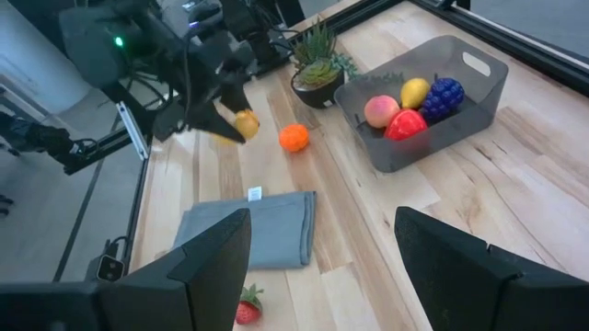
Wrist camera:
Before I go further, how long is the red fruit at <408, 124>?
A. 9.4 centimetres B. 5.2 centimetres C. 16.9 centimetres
B
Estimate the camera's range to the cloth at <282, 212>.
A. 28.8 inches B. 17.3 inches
B
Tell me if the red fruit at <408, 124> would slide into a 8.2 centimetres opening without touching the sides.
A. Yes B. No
A
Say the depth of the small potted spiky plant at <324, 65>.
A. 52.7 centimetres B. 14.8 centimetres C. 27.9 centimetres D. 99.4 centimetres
A
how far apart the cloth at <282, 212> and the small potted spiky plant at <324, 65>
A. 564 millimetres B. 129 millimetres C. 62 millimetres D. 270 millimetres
D
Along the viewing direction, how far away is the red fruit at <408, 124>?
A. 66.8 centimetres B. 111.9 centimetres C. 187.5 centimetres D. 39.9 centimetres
D
